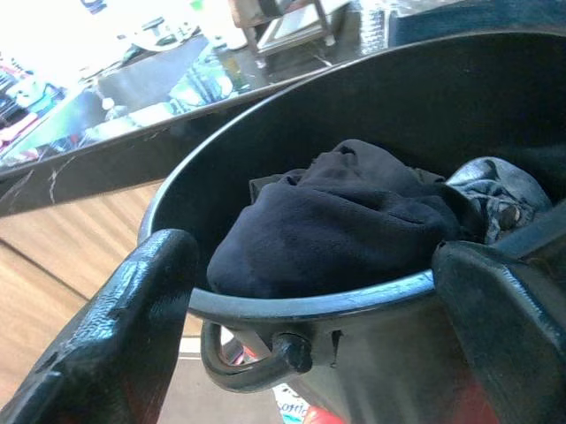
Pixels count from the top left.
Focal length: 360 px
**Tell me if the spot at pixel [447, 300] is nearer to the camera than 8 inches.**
Yes

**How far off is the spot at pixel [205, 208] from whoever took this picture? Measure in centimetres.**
32.6 centimetres

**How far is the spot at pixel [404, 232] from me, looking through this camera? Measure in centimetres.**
18.0 centimetres

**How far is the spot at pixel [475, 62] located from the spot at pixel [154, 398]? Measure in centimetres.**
34.0 centimetres

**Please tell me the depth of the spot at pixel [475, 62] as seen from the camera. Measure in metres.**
0.303 metres

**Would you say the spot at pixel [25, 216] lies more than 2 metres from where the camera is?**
No

